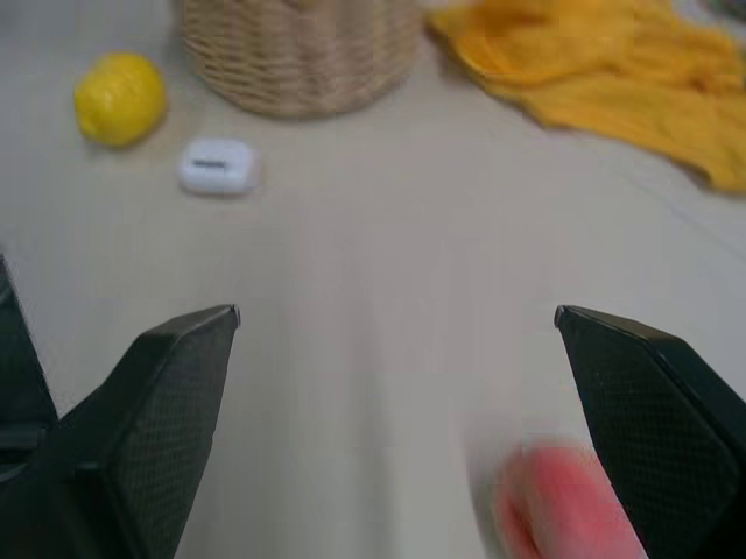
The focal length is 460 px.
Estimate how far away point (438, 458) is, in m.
0.23
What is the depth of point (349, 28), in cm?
29.7
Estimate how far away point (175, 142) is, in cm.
33.8
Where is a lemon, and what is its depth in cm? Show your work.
Location: (120, 96)
Endpoints: (87, 138), (152, 63)
Size in pixels = sqrt((152 - 87)**2 + (138 - 63)**2) = 99 px
True size ~ 6.8 cm
Distance from the camera = focal length * true size / size in pixels = 460 * 6.8 / 99 = 31.6 cm
